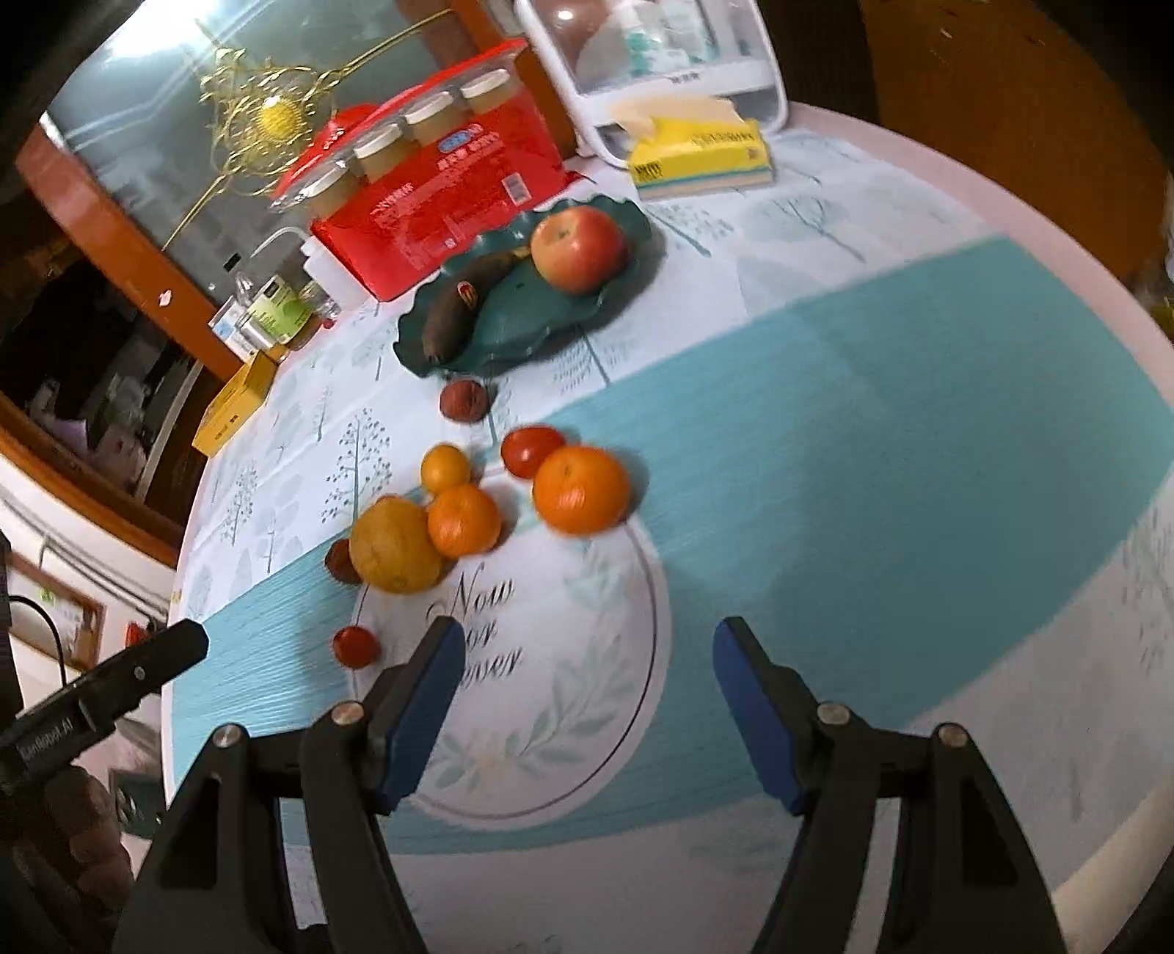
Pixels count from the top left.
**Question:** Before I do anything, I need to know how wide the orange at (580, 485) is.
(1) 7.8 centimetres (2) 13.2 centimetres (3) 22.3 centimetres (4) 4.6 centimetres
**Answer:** (4)

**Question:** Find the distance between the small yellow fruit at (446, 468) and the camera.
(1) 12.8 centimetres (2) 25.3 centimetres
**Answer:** (2)

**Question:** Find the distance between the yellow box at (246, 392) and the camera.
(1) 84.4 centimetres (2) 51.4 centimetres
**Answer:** (2)

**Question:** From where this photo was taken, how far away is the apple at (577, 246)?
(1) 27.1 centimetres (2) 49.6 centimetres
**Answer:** (1)

